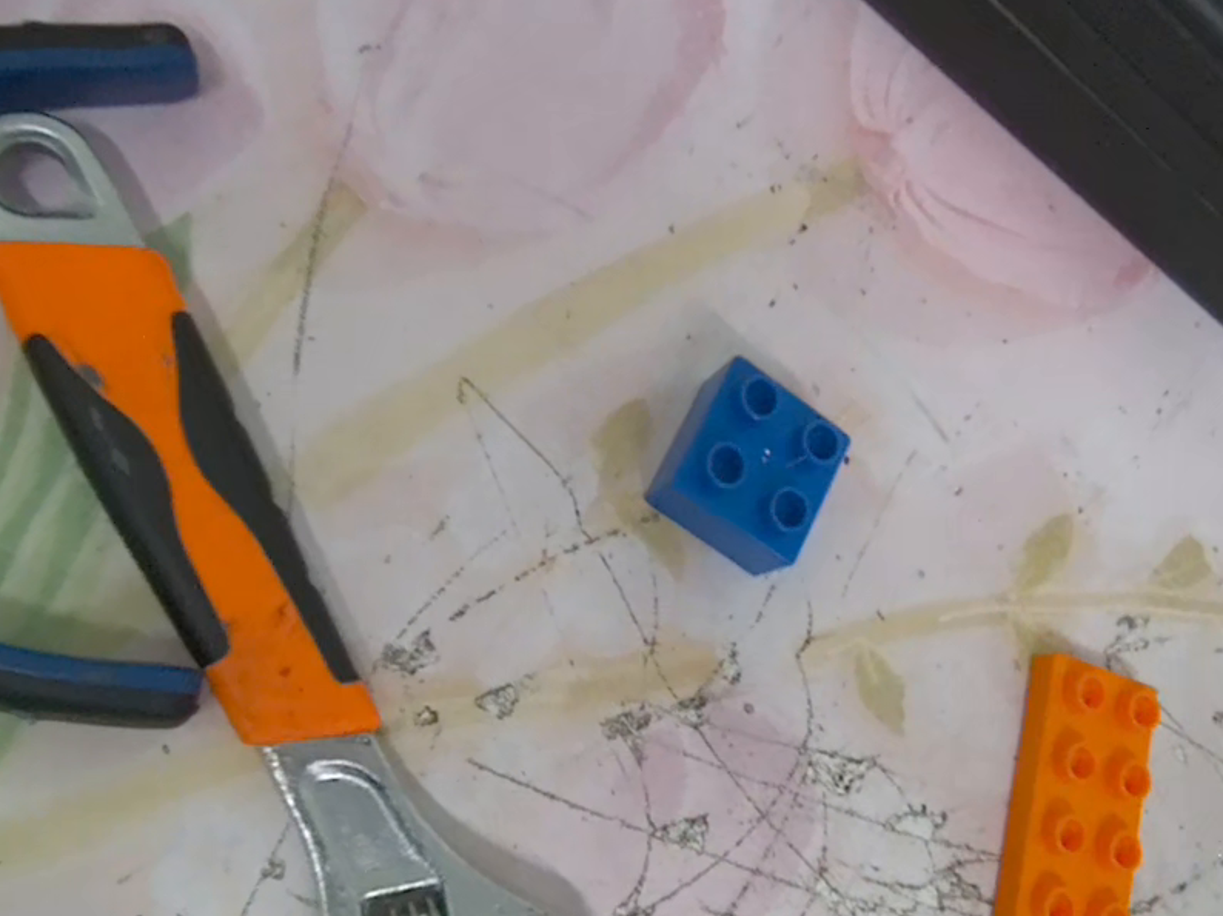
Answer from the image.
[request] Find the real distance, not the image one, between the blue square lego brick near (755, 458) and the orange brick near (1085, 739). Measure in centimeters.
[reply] 10.6 centimeters
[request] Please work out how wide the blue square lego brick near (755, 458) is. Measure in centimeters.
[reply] 3.3 centimeters
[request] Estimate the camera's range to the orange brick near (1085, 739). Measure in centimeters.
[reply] 24.9 centimeters
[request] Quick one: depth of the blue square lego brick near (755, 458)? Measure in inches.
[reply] 8.6 inches
